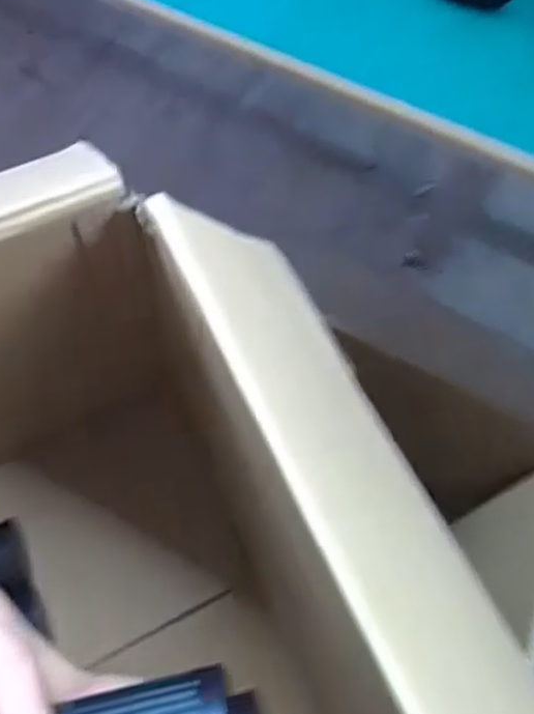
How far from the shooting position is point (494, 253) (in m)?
1.249

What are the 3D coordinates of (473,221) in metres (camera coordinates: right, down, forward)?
(0.355, -0.246, 1.260)

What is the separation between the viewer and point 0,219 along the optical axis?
0.350 meters

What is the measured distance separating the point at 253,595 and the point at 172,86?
38.07 inches

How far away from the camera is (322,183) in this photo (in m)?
1.344

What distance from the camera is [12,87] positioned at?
130.8cm

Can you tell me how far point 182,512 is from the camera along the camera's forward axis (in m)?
0.682

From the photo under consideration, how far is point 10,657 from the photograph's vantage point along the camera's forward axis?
329mm

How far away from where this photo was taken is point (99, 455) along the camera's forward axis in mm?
671

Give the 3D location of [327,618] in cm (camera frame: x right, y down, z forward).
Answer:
(4.4, 19.4, 65.8)

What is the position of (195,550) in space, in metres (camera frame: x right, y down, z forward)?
(-0.066, 0.154, 0.682)

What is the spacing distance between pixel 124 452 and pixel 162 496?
0.051 m

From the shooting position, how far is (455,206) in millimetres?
1272

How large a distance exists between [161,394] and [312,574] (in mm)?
190

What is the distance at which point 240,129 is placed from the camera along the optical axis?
133.6 cm
